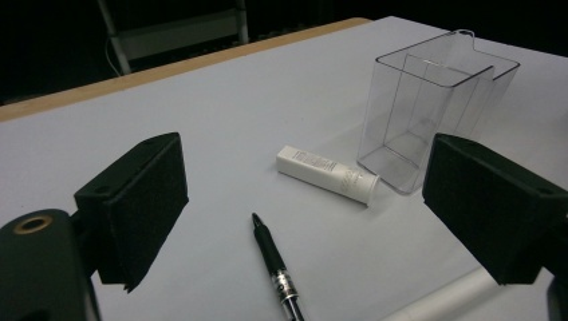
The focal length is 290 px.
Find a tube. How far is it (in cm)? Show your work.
Location: (328, 175)
Edges: (276, 156), (373, 191)
Size in the image = √((373 − 276)² + (191 − 156)²) = 103 px
Actual size ≈ 8.8 cm
Distance from the camera = focal length × actual size ÷ size in the image = 290 × 8.8 ÷ 103 = 24.8 cm
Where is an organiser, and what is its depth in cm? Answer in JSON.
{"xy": [434, 111], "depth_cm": 19.2}
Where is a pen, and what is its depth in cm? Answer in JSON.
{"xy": [275, 264], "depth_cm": 18.9}
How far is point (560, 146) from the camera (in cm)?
29.6
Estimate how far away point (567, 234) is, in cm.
6.2
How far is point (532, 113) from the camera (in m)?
0.347
